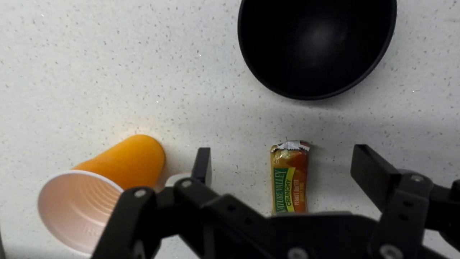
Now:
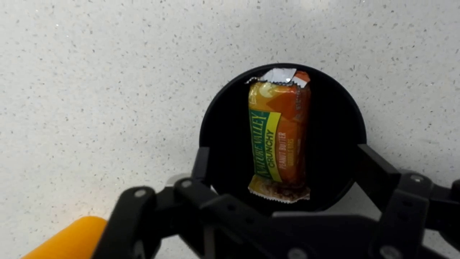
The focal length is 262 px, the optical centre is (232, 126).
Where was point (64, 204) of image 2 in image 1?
[112, 127]
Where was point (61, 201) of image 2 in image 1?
[109, 124]
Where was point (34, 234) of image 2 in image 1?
[89, 158]
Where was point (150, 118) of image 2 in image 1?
[182, 31]
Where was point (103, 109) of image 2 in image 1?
[137, 28]
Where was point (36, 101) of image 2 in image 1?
[73, 28]
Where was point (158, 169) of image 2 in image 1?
[194, 82]
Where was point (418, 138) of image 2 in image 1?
[443, 18]
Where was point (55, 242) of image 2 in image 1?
[115, 149]
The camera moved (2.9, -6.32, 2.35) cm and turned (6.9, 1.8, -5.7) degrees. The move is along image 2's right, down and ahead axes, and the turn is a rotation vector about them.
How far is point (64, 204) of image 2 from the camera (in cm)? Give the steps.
Match in image 1: (112, 127)
Lens distortion: small
Without the rotation = (112, 127) rotated by (-6.9, -1.8, 5.7) degrees = (100, 146)
Shift in y = 146 − 204 = -58 px
Pixels from centre = 146 − 126 = 20 px
Depth = (focal length × move down − pixels from centre × move ahead) ÷ shift = (262 × (-6.32) − 20 × 2.35) ÷ (-58) = (-1655.84 − 47) ÷ (-58) = -1702.84 ÷ (-58) = 29.4 cm
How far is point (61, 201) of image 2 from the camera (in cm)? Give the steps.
Match in image 1: (109, 124)
Lens distortion: small
Without the rotation = (109, 124) rotated by (-6.9, -1.8, 5.7) degrees = (98, 143)
Shift in y = 143 − 201 = -58 px
Pixels from centre = 143 − 126 = 17 px
Depth = (focal length × move down − pixels from centre × move ahead) ÷ shift = (262 × (-6.32) − 17 × 2.35) ÷ (-58) = (-1655.84 − 39.95) ÷ (-58) = -1695.79 ÷ (-58) = 29.2 cm
